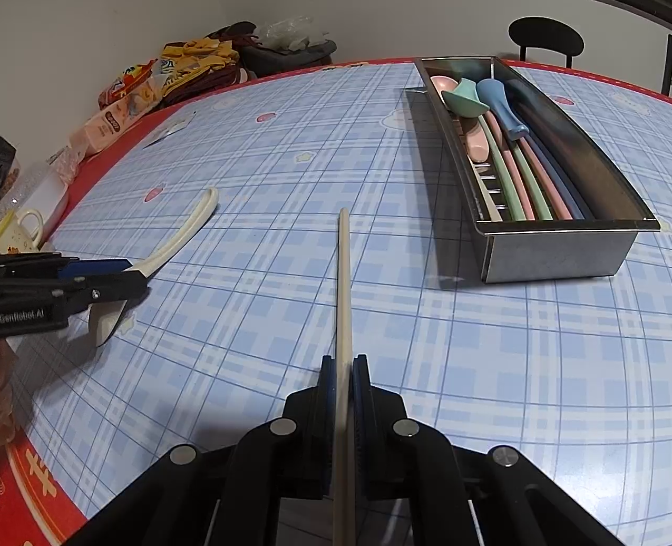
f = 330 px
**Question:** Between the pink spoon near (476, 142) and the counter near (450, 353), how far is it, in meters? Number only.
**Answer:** 0.157

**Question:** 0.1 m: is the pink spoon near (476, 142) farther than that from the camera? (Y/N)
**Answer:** Y.

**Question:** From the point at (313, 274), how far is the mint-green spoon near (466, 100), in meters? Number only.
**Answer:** 0.158

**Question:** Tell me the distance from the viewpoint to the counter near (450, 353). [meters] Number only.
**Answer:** 0.127

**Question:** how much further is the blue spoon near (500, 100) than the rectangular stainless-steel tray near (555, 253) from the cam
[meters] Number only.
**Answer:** 0.111

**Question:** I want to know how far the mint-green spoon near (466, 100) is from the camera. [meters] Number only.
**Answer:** 0.188

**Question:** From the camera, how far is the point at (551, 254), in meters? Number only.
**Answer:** 0.121

